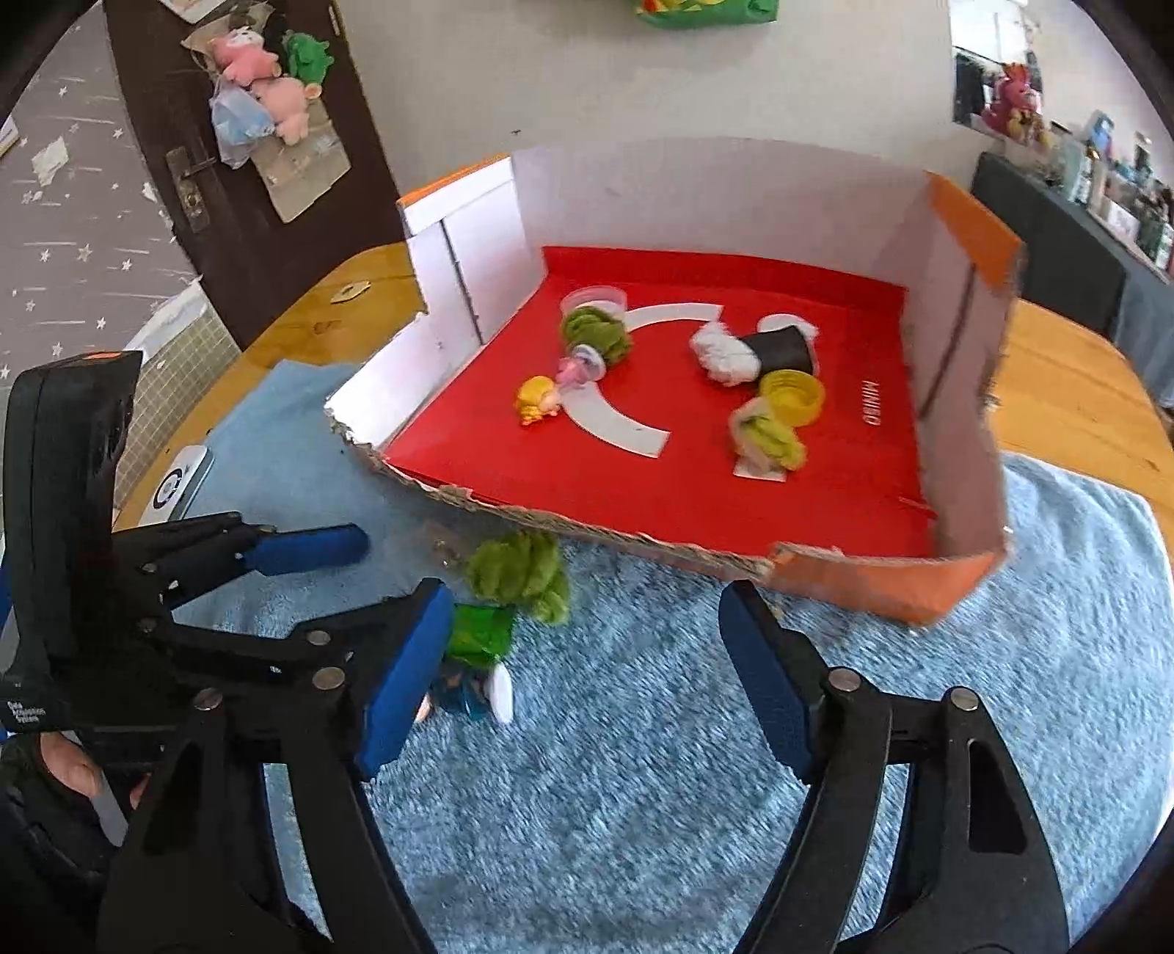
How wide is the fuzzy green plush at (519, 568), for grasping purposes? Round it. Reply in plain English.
4 cm
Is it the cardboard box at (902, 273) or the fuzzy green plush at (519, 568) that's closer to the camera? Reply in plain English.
The fuzzy green plush sits closer.
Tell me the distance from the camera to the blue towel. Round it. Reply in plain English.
11 cm.
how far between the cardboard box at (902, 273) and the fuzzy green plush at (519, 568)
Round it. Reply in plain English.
Just about 27 cm.
